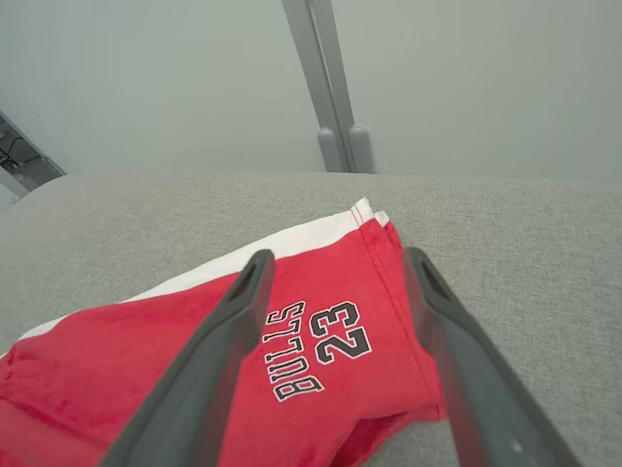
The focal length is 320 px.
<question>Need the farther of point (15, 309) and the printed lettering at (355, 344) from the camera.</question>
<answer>Point (15, 309).</answer>
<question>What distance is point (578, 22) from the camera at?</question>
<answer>~38.6 centimeters.</answer>
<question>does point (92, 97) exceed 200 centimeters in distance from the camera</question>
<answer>Nope.</answer>
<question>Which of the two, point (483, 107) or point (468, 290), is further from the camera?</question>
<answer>Point (483, 107).</answer>
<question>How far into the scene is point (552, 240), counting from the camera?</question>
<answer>~21.8 centimeters.</answer>
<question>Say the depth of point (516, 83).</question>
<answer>~46.9 centimeters.</answer>
